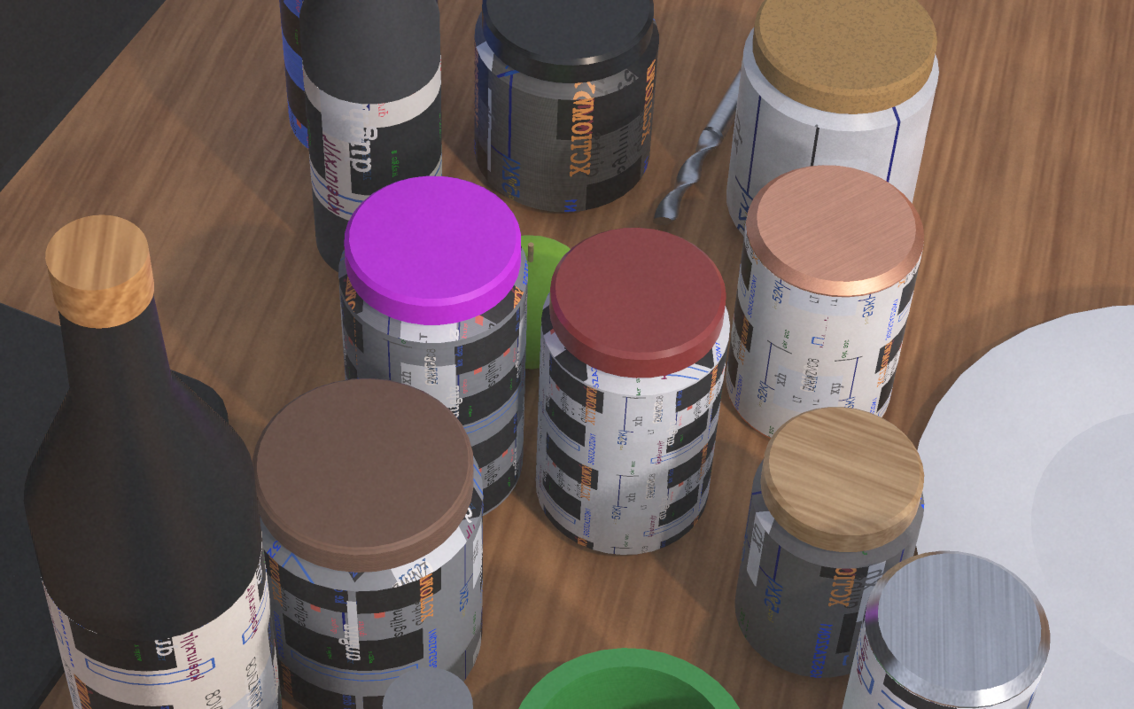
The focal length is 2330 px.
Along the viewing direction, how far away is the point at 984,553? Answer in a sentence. In camera coordinates, the point at 984,553 has a depth of 38.7 inches.
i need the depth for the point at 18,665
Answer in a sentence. The distance from the camera to the point at 18,665 is 36.8 inches.
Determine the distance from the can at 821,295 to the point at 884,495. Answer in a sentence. distance from the can at 821,295 to the point at 884,495 is roughly 4.0 inches
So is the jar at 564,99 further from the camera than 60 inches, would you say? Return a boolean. False
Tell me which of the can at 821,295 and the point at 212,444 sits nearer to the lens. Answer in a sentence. Comparing how far the can at 821,295 and the point at 212,444 are from the camera, the nearer is the point at 212,444.
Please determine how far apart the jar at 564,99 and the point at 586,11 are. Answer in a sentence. In the real scene, the jar at 564,99 and the point at 586,11 are separated by 1.7 inches, point to point.
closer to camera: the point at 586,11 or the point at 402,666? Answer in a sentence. In this photo, of the point at 586,11 and the point at 402,666, the one closer to the camera is the point at 402,666.
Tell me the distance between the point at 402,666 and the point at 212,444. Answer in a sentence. The distance separating the point at 402,666 and the point at 212,444 is roughly 7.0 inches.
